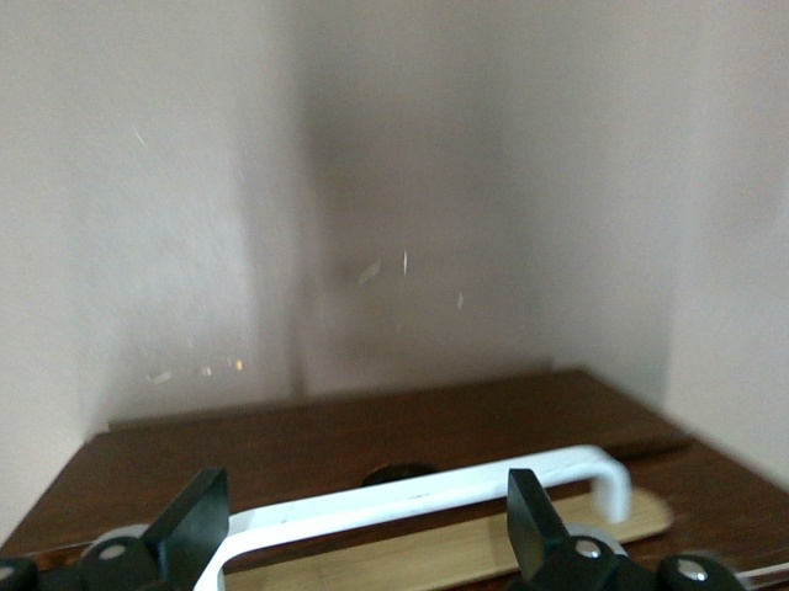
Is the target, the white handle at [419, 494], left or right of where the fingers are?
Right.
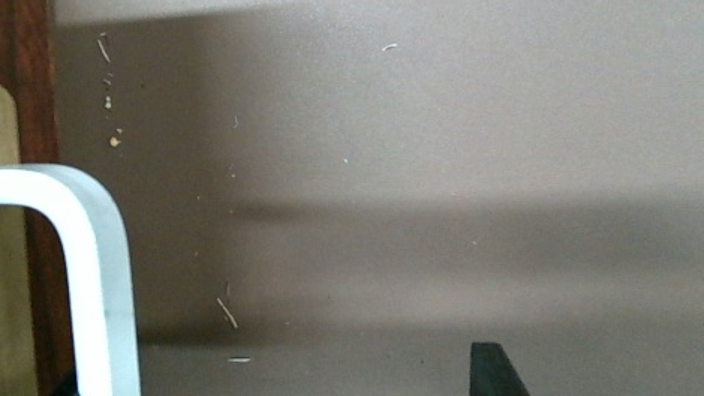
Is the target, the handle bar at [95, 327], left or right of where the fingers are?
Left.
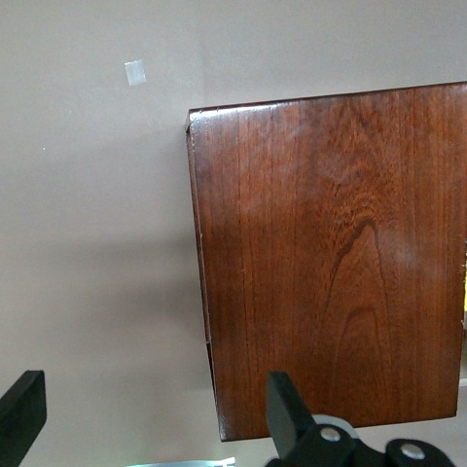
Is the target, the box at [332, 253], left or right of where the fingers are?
Right.
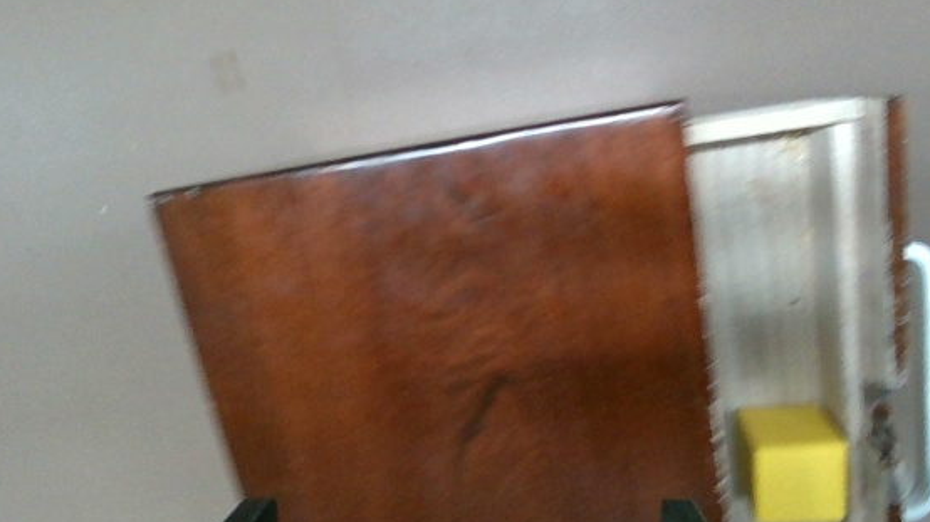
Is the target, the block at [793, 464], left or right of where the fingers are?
Right.
